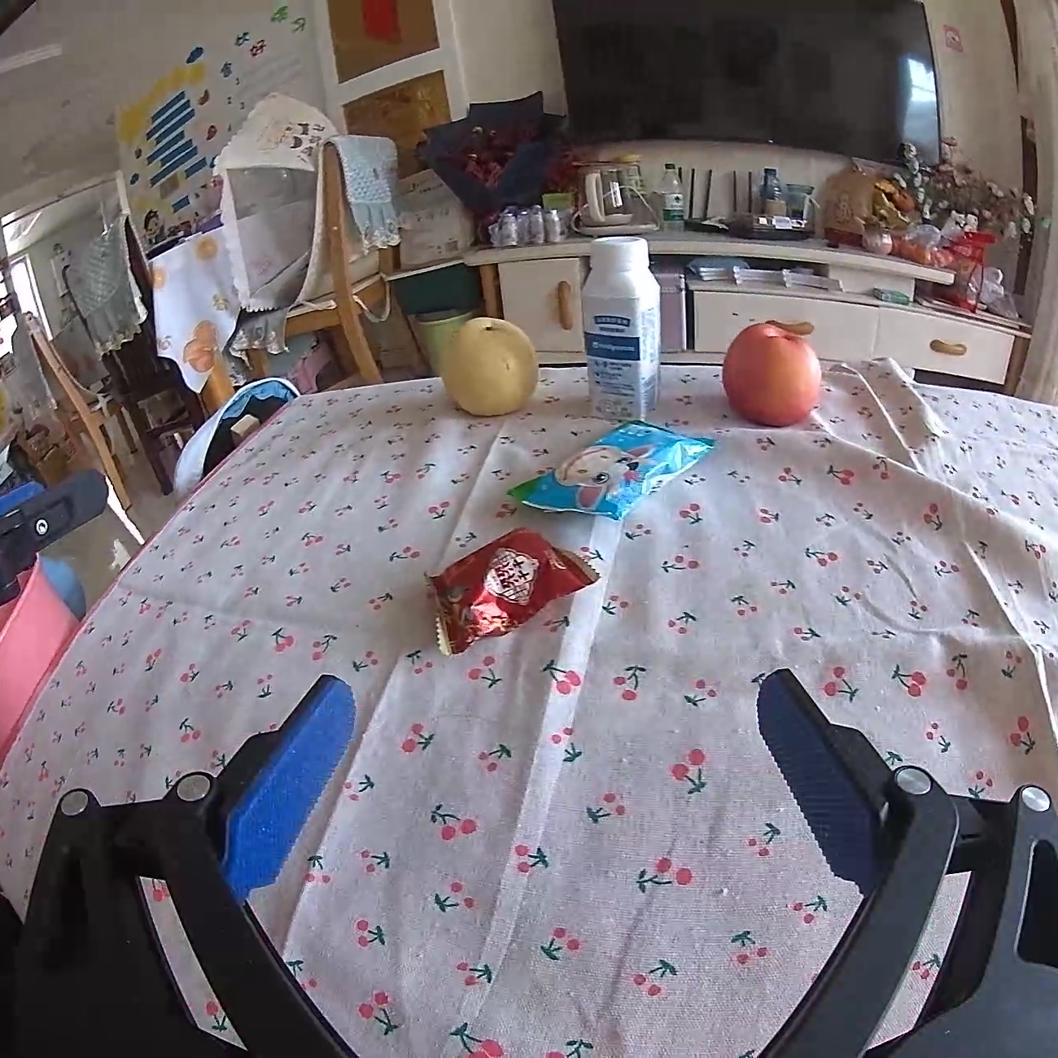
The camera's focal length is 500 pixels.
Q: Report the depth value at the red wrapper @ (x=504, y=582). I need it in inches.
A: 8.8 inches
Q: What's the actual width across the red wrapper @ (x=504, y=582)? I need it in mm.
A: 40 millimetres
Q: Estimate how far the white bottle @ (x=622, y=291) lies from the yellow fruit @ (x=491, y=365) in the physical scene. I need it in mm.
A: 115 millimetres
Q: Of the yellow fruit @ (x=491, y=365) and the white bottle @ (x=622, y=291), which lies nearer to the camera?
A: The white bottle
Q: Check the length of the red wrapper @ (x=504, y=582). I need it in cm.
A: 6.6 centimetres
